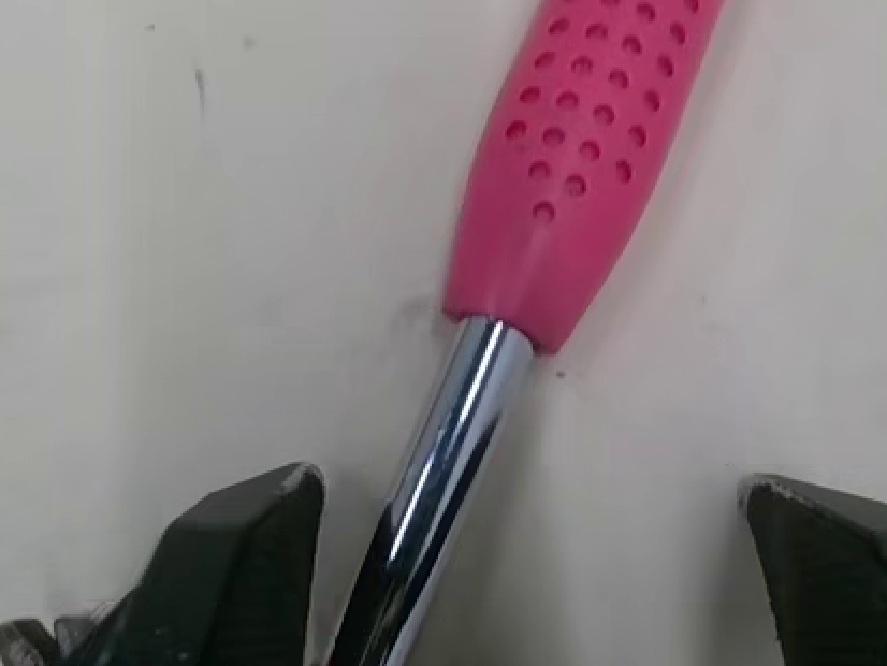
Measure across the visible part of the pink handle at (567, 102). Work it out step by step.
Actual size ≈ 2.2 cm
Edges: (508, 80), (671, 142)
Apparent size = √((671 − 508)² + (142 − 80)²) = 174 px
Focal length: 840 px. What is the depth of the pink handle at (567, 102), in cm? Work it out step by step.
Depth = focal length × actual size / apparent size = 840 × 2.2 / 174 = 10.6 cm
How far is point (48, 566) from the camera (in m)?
0.111
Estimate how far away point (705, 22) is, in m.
0.107
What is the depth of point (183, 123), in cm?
12.0
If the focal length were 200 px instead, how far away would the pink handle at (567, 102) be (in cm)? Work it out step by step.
Depth = focal length × actual size / apparent size = 200 × 2.2 / 174 = 2.5 cm
